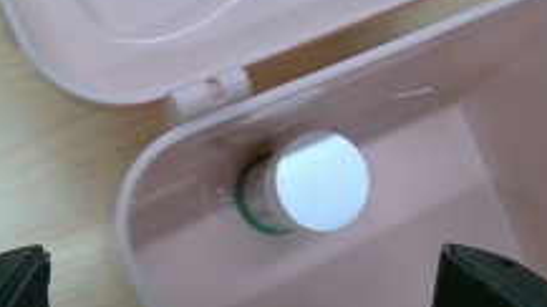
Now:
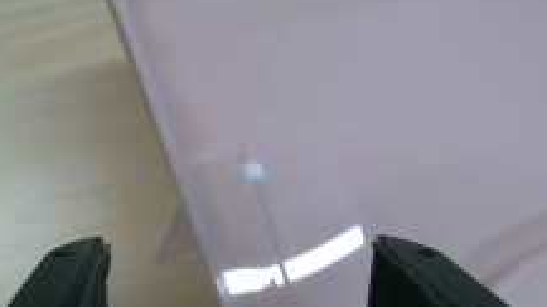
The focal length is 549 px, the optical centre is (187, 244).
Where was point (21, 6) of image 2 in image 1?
out of view
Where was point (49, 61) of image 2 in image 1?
out of view
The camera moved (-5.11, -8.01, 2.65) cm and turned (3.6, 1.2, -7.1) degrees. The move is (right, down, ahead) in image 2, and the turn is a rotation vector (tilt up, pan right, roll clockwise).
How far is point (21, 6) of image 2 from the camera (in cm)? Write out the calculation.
Same point in image 1: out of view, so can't triangulate
Depth ≈ 22.0 cm
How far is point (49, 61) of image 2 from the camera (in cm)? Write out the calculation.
Same point in image 1: out of view, so can't triangulate
Depth ≈ 22.1 cm
